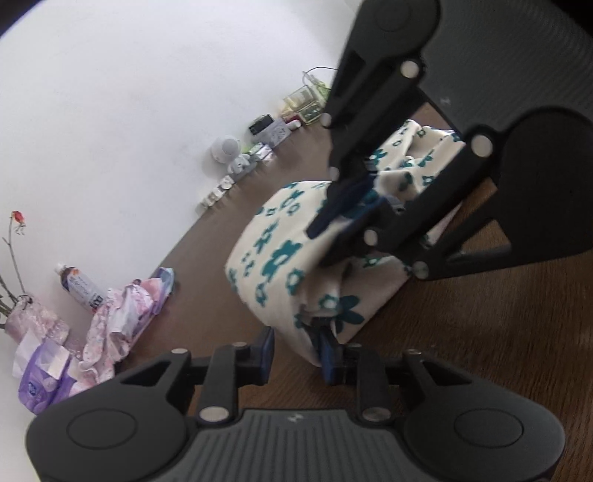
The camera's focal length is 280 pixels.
what depth is point <229, 168> at
Answer in cm. A rough figure will do.
Answer:
73
what depth is point <339, 44> at
Answer in cm. A rough figure will do.
Answer:
101
what depth is point <324, 301> at
Answer in cm. A rough figure will do.
Answer:
15
what depth is point <79, 277> at
Answer in cm. A rough figure will do.
Answer:
48
what depth is point <300, 319> at
Answer in cm. A rough figure will do.
Answer:
14
what depth is point <380, 330> at
Answer in cm. A rough figure will do.
Answer:
16
